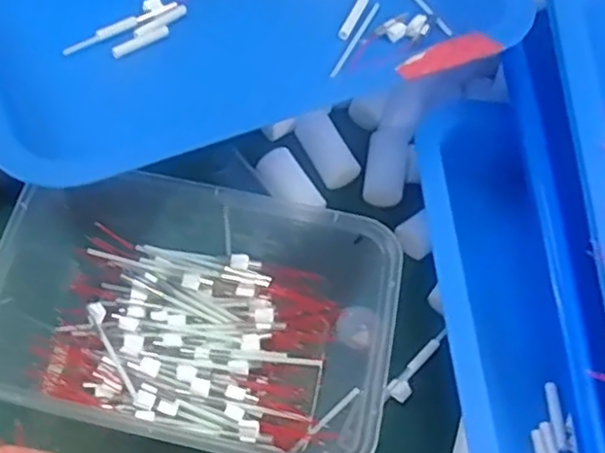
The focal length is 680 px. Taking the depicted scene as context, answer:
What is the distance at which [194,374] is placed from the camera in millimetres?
297

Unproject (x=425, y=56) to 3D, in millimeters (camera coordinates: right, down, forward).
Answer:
(51, -72, 323)

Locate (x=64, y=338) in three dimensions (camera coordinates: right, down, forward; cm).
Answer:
(-11.9, 5.5, 31.9)

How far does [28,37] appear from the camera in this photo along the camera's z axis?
0.319 m

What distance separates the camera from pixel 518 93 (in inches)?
13.99

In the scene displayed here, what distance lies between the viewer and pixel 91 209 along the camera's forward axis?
32.9cm

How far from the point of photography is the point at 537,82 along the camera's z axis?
0.354 metres

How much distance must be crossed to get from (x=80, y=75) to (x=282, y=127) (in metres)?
0.124

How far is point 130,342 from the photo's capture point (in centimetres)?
30.7

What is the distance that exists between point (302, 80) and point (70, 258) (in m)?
0.144

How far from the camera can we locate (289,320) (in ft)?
1.051

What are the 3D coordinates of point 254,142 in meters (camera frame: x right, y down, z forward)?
(-0.030, -0.046, 0.394)

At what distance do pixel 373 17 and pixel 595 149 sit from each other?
0.125m

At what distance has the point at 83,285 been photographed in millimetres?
332

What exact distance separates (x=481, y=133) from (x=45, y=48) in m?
0.216

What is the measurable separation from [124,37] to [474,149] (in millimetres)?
181

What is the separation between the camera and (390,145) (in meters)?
0.394

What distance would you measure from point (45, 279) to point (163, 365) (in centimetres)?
7.8
